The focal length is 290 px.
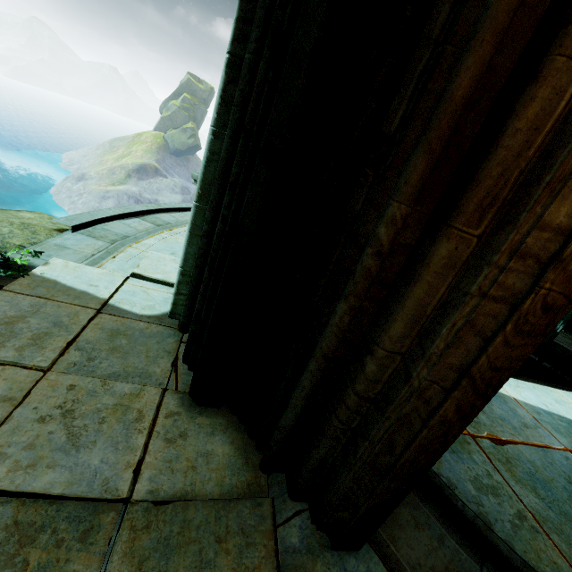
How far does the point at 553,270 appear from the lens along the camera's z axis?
37.8 inches

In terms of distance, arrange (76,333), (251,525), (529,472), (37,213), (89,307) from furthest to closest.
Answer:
(37,213) > (529,472) > (89,307) > (76,333) > (251,525)

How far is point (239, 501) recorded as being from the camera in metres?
1.60

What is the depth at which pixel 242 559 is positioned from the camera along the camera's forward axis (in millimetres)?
1379

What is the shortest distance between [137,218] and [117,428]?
437 cm

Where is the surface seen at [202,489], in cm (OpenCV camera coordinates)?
(-49, 120, 169)

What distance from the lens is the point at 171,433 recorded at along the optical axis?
192cm

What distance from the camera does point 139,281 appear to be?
11.3ft

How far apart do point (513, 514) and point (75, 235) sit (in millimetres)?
5665

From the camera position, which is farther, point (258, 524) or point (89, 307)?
point (89, 307)

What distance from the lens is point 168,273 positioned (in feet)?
12.2

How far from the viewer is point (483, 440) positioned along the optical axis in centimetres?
318

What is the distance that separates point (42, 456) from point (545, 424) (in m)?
5.57

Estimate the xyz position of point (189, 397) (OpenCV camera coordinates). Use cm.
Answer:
(-75, 86, 222)

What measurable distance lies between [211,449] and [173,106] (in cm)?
7694

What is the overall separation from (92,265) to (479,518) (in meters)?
4.44

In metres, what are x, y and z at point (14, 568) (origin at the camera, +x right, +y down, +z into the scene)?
(-1.14, 1.19, 1.20)

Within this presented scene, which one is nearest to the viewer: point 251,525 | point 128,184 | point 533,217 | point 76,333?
point 533,217

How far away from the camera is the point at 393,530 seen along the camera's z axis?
1.90 metres

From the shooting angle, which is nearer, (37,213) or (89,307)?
(89,307)

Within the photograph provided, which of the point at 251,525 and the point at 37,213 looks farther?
the point at 37,213

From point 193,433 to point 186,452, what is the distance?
0.48ft

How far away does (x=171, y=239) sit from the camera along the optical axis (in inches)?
194
